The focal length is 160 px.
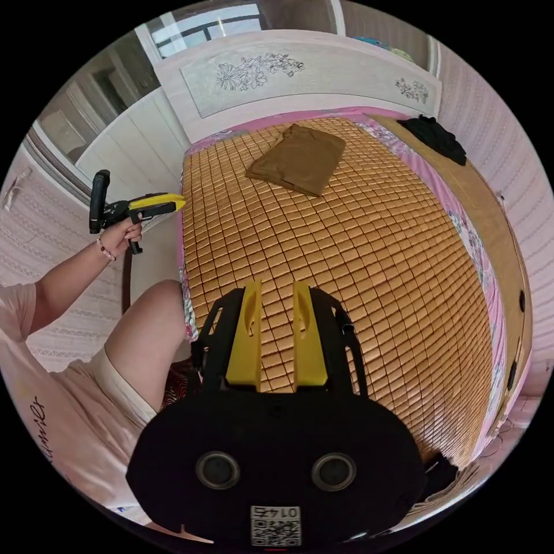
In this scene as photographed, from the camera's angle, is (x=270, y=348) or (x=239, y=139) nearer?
(x=270, y=348)

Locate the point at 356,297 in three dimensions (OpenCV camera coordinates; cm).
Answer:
(16.3, 3.0, 30.2)

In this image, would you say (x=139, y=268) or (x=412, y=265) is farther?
(x=139, y=268)

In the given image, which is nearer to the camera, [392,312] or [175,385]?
[392,312]

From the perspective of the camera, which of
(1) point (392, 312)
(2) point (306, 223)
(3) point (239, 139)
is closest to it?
(1) point (392, 312)

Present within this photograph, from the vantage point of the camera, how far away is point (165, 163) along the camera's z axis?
0.737 metres

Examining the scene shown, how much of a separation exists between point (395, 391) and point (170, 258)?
1406mm

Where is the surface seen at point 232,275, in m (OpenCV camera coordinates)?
(-0.095, -0.015, 0.341)

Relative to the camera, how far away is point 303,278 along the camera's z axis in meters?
0.320

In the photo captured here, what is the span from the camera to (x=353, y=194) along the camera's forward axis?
1.203 ft

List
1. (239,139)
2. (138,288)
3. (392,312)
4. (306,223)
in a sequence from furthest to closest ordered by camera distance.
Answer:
1. (138,288)
2. (239,139)
3. (306,223)
4. (392,312)

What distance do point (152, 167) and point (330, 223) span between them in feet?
3.941

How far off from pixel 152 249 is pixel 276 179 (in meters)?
1.274

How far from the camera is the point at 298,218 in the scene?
0.362 meters

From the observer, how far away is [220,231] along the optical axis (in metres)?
0.379

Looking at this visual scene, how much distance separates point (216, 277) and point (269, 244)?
140 mm

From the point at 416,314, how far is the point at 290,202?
406 mm

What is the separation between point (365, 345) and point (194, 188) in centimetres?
65.6

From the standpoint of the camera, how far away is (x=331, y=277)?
0.317m

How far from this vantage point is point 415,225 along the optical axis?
33.0 centimetres

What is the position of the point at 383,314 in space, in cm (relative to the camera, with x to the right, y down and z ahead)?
(22.3, 6.7, 28.8)

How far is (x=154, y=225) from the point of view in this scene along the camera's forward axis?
45.94 inches

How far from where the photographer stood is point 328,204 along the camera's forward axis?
364 millimetres
